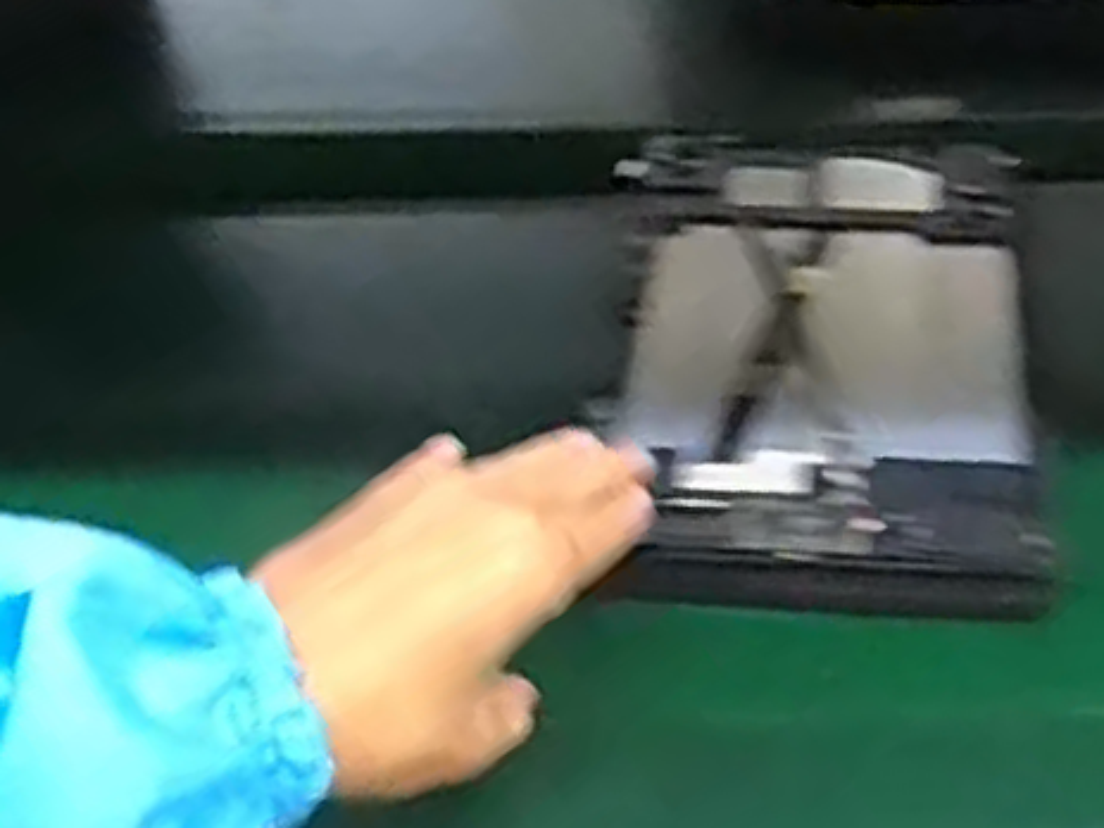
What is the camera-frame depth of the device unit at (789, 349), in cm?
55.3
